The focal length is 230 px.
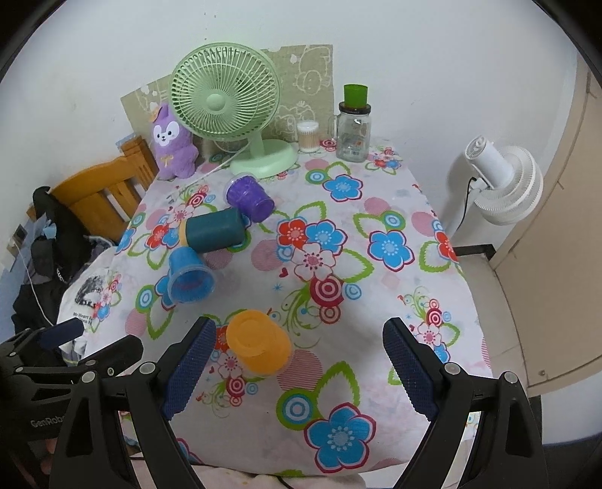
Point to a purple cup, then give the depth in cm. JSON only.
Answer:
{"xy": [250, 196], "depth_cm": 39.2}

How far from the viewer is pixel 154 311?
1.107 ft

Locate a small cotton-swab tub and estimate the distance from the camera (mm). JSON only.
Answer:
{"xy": [307, 135], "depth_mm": 523}

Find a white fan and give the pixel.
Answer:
[504,180]

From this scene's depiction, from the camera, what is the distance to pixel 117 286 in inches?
14.65

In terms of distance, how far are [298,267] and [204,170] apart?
1.374 feet

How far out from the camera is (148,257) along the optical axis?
1.342ft

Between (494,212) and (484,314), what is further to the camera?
(484,314)

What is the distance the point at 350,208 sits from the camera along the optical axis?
0.429 m

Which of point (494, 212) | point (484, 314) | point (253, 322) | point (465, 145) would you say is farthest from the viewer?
point (484, 314)

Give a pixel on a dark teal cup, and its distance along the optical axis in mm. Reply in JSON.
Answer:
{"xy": [212, 230], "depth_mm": 363}

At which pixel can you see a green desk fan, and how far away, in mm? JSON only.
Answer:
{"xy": [229, 109], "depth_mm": 336}

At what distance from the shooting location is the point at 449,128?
54.7cm

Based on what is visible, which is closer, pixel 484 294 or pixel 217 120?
pixel 217 120

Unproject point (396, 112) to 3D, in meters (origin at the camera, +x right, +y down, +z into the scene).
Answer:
(0.279, -0.419, 0.531)

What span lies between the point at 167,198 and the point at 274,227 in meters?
0.328

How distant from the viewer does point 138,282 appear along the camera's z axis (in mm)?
375

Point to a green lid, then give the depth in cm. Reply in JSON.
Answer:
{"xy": [355, 96], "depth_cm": 39.5}

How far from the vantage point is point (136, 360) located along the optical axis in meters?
0.118

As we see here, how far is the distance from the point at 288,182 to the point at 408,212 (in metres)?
0.264

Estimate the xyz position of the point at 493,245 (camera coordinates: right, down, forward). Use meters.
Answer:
(1.224, -0.076, 1.084)

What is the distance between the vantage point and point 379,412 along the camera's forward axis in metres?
0.229

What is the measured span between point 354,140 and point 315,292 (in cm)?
35.7
